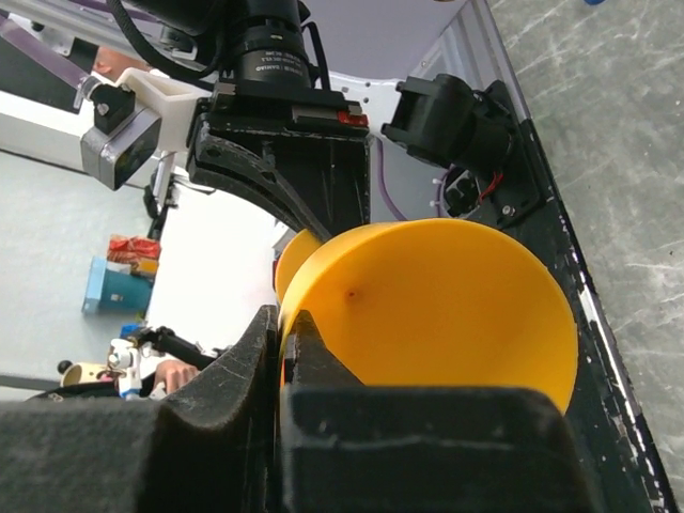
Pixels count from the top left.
which farther the spot at column 6, row 273 vs the spot at column 141, row 190 - the spot at column 141, row 190
Distance (the spot at column 383, row 149, the spot at column 586, row 451) - 571 mm
the spot at column 141, row 190 distance from the spot at column 121, row 255 - 710 mm
distance between the spot at column 6, row 273 and the spot at column 615, row 151 - 3192 mm
closest to lens, the spot at column 383, row 149 or the spot at column 615, row 151 - the spot at column 615, row 151
the spot at column 586, row 451 depth value - 393 mm
range to the spot at column 121, row 255 - 2722 mm
